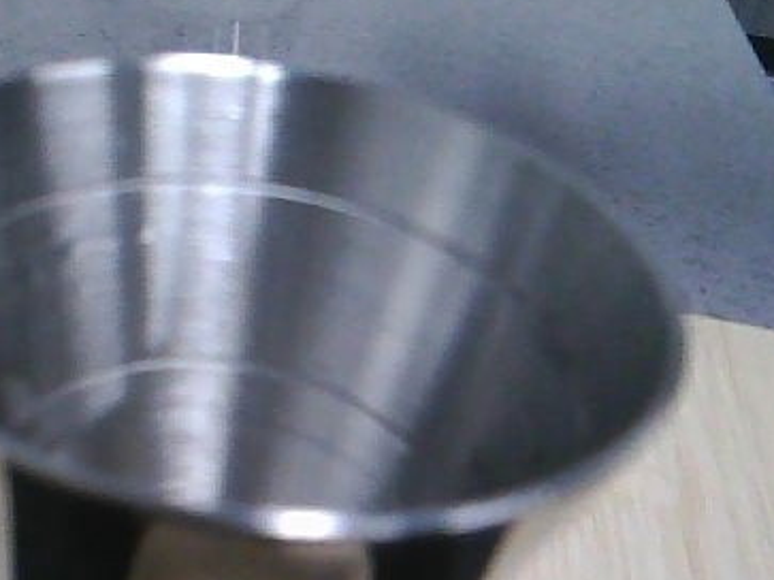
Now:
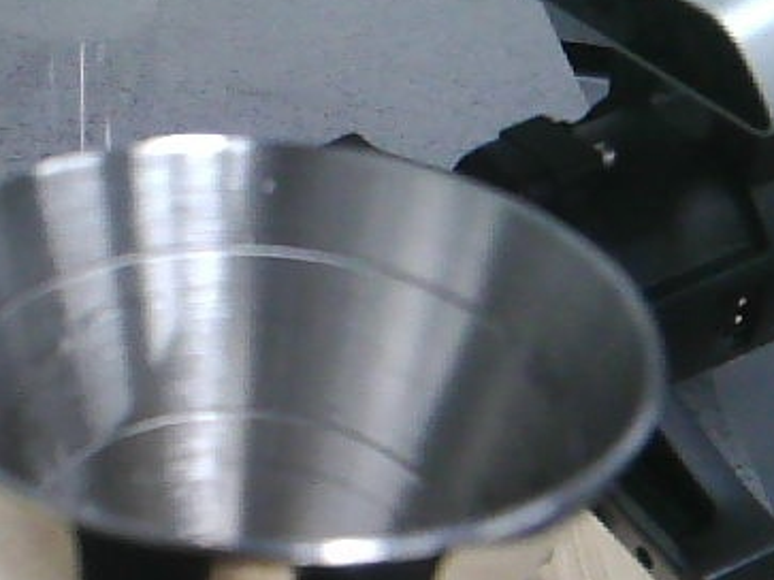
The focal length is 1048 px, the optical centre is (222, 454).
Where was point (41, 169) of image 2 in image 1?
moved
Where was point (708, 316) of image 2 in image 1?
moved
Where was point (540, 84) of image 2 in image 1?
[713, 59]
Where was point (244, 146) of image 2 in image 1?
moved
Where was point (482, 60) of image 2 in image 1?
[651, 32]
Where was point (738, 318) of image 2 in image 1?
out of view
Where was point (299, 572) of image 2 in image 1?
moved
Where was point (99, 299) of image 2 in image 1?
moved
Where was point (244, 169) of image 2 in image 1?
moved
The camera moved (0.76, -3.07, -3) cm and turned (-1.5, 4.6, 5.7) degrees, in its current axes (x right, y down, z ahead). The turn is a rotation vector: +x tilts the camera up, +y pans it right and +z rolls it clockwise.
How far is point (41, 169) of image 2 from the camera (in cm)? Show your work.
In image 1: it moved, so can't triangulate
Depth by eye: about 7.6 cm
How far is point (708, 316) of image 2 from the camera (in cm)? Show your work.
In image 1: it moved, so can't triangulate
Depth by eye: about 21.7 cm
